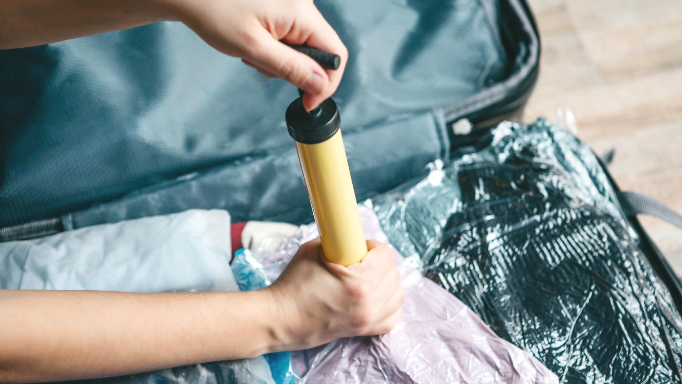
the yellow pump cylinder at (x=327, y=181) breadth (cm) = 4.1
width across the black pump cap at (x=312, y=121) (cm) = 4.6
